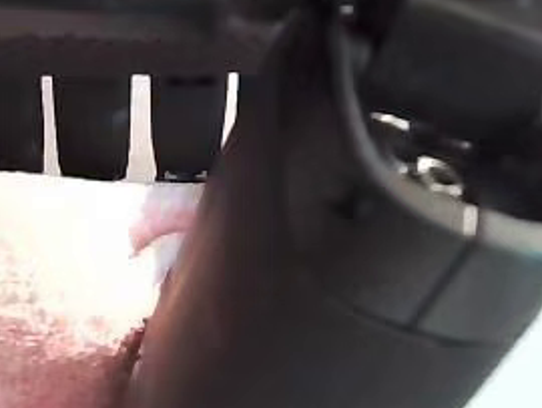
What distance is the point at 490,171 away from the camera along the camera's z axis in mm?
59

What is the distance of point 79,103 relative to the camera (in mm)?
115

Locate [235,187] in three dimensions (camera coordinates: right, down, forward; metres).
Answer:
(-0.004, -0.002, 0.064)

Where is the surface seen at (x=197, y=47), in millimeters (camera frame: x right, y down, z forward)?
(-9, -18, 71)

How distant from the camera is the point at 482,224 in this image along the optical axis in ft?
0.165

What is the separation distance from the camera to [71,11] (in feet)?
0.192

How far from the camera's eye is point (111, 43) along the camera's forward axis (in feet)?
0.244

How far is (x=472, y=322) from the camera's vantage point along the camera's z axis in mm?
56

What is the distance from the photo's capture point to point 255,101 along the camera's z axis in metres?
0.062

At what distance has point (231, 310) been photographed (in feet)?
0.210

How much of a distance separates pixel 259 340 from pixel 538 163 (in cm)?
2.9

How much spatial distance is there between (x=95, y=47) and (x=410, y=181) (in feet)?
0.147

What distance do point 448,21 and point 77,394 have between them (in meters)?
0.070

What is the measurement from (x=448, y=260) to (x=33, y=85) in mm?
83

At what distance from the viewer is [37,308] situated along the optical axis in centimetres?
8.5

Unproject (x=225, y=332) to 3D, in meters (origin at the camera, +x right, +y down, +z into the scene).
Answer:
(-0.005, 0.013, 0.065)

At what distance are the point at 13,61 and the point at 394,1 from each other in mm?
50
